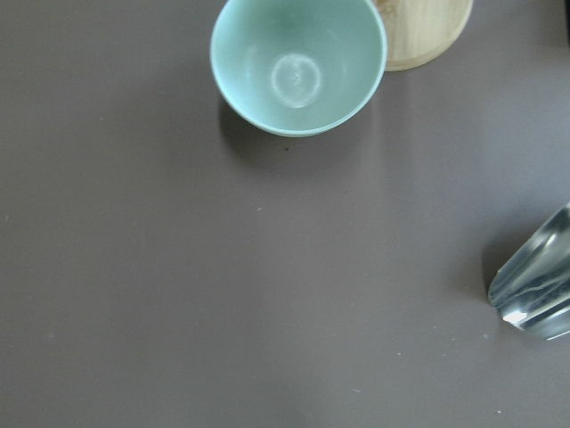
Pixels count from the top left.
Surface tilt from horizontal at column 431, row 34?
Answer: 4 deg.
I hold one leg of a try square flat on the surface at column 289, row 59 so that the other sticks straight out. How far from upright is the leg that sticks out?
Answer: 11 deg.
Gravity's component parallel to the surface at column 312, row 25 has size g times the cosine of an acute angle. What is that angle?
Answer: 54 deg.
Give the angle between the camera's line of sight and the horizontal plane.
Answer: 85 deg.
